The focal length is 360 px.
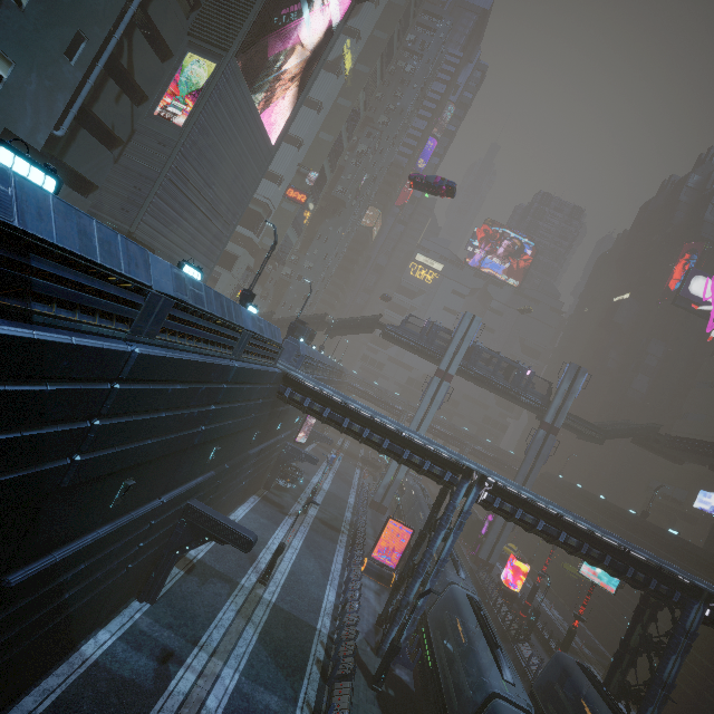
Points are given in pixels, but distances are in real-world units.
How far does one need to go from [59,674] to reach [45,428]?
1154 cm

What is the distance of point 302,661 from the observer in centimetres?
1759

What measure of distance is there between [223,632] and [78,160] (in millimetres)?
25123

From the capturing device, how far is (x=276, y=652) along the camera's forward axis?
17.3 meters

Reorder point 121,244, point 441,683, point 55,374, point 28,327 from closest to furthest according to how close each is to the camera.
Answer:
1. point 28,327
2. point 55,374
3. point 121,244
4. point 441,683

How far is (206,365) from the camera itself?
11922 millimetres

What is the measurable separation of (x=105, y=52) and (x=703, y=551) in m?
58.1

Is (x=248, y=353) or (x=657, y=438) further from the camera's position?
(x=657, y=438)

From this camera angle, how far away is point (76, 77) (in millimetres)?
15828

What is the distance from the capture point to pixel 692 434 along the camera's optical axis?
190ft

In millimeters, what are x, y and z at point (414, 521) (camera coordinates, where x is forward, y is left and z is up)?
(38812, -6246, -17890)

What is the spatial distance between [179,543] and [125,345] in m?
12.5

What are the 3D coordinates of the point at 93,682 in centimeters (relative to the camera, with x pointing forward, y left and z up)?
(1248, 922, -1137)

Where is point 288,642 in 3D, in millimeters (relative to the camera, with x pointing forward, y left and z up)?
(18281, 3513, -14596)

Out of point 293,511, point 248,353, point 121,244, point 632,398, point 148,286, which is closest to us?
point 121,244

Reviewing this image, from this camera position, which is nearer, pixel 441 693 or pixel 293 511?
pixel 441 693

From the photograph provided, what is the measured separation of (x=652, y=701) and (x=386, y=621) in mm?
14646

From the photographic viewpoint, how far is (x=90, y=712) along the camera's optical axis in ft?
38.2

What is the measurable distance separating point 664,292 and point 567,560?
2570 inches

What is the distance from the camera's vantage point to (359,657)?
64.4ft

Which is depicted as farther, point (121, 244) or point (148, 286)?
point (148, 286)

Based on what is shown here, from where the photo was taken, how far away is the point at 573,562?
47406mm

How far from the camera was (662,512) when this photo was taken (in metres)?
56.3
